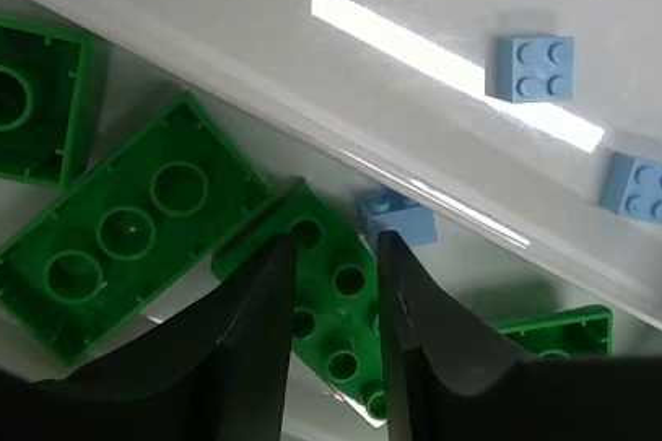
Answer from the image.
**In the direction the gripper is pointing, would moving 40 millimetres take the fingertips beyond the tiny light blue plastic lego located at (641, 189)?**
Yep.

**gripper left or right of the stray light blue brick located at (384, 210)?**
left

**Which horizontal direction does the tiny light blue plastic lego located at (641, 189) take toward the stray light blue brick located at (384, 210) in this image, right or left?**
left

**Can you tell me whether moving the gripper 21 millimetres forward would leave its fingertips short of the stray light blue brick located at (384, 210)?**
Nope.

